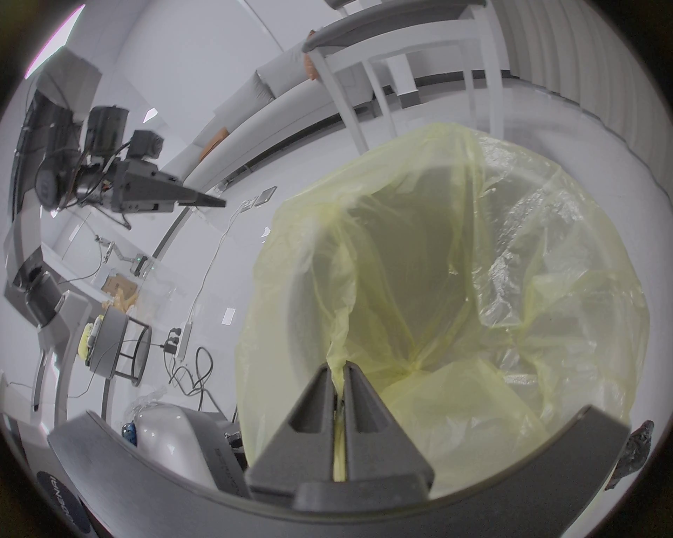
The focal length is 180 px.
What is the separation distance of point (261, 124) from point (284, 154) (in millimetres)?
333

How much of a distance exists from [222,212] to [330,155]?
99.0cm

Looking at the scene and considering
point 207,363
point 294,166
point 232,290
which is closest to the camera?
point 207,363

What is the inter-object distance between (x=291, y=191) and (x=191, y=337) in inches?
31.72

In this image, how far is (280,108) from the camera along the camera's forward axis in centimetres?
96.6

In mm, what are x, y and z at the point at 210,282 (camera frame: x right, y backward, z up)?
(-591, -746, -61)

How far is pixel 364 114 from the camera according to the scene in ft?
3.691

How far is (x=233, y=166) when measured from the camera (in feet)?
4.710

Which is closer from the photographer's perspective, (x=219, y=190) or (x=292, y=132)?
(x=292, y=132)

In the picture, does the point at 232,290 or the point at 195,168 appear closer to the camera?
the point at 232,290

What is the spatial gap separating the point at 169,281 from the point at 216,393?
4.303 feet

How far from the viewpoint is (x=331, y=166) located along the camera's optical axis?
79.3 cm

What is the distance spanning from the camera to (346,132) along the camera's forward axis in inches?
40.17

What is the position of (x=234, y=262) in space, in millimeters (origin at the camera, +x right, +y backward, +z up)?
(-439, -721, 29)

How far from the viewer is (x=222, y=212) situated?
1.275 m

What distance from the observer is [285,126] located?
3.564 ft

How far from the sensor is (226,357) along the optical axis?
18.01 inches

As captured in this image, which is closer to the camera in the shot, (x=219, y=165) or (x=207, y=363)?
(x=207, y=363)

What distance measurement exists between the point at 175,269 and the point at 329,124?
5.858ft

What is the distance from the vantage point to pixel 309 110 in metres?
0.966

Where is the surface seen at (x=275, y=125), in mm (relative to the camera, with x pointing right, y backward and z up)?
(-445, -1074, 1058)

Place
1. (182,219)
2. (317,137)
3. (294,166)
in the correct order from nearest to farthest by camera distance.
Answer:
(294,166)
(317,137)
(182,219)

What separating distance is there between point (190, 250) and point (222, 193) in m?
0.937
